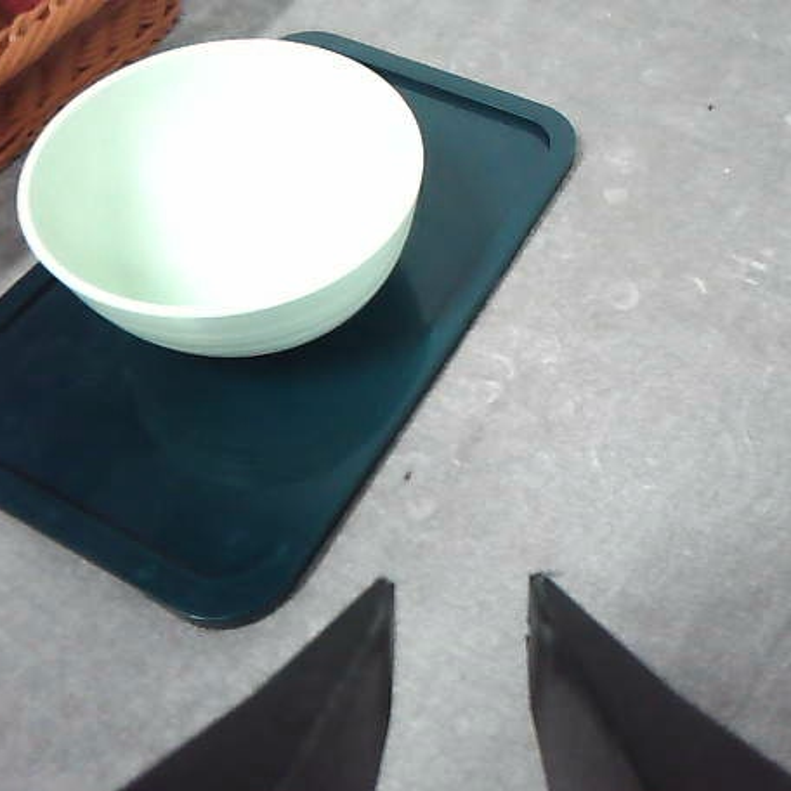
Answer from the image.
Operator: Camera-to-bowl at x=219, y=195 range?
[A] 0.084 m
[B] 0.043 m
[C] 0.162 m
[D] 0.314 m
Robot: D
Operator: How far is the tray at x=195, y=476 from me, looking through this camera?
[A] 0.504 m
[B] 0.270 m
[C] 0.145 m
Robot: B
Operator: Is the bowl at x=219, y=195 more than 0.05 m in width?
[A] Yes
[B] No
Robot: A
